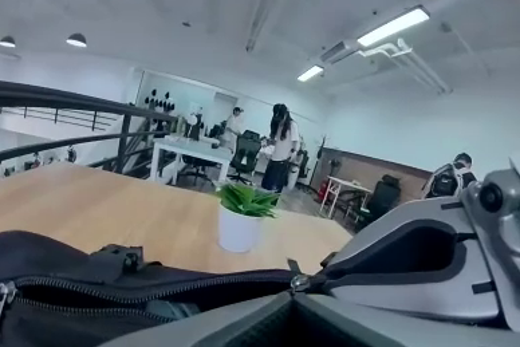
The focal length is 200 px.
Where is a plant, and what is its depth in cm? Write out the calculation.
Location: (247, 200)
Edge pixels: (217, 195), (274, 206)
Size in pixels = √((274 - 217)² + (206 - 195)²) = 58 px
Real size ≈ 12.0 cm
Depth = focal length × real size / size in pixels = 200 × 12.0 / 58 = 41.4 cm
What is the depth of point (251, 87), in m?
5.12
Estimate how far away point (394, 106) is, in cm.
345.9
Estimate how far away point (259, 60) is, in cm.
493.5
